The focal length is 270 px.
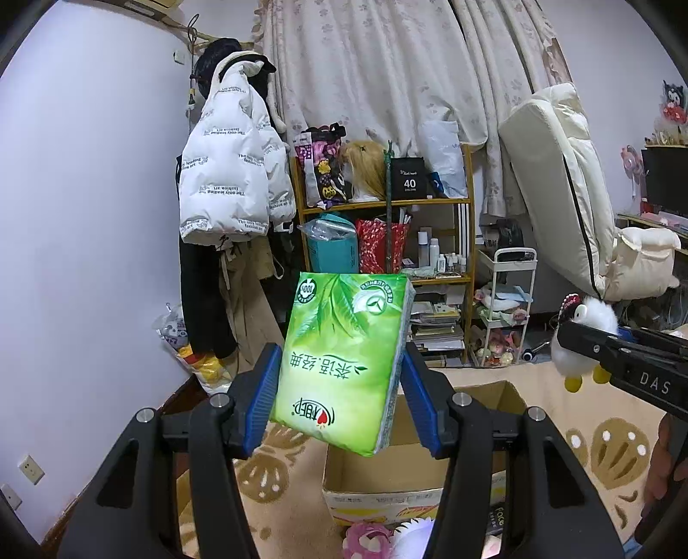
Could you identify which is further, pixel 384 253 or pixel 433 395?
pixel 384 253

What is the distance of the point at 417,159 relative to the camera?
36.34 inches

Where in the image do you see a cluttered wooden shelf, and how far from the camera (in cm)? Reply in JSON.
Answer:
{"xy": [387, 241], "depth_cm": 95.9}

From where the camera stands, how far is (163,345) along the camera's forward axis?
3.058ft

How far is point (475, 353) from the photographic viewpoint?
1.066 m

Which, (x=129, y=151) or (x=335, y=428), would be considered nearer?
(x=335, y=428)

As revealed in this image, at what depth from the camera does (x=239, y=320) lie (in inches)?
39.98

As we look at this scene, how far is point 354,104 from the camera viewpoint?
1.026 m

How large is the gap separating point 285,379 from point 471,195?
102.4 cm

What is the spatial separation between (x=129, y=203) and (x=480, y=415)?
1.184 m

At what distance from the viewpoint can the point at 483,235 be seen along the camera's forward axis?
1009mm

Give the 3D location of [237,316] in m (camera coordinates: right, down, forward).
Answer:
(-0.414, 0.147, 1.007)

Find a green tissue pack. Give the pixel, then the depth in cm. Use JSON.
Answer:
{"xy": [344, 357], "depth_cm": 9.7}

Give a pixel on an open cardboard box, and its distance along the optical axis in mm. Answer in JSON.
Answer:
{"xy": [387, 482], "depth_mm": 284}

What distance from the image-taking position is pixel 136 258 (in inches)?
32.39

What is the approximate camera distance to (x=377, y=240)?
1.002 m

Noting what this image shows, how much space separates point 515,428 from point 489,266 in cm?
95.7

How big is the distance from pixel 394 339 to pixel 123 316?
1068mm

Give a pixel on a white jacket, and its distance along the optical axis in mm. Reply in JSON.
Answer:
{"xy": [228, 180], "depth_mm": 667}

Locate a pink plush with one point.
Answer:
[366,540]

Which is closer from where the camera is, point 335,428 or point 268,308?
point 335,428

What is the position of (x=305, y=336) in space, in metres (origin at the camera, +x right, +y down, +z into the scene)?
(-0.014, 0.023, 0.107)
